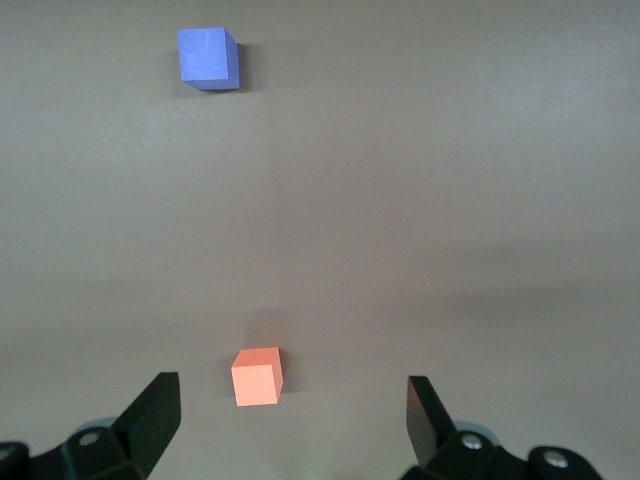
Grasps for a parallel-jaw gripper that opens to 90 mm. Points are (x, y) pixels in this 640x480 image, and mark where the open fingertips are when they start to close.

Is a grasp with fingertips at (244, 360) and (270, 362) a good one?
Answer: No

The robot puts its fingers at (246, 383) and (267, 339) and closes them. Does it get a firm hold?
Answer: No

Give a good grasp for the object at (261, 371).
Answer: [[230, 364], [285, 386]]

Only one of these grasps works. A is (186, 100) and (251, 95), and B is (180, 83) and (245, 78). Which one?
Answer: B

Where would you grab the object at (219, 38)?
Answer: [[207, 95], [208, 27]]

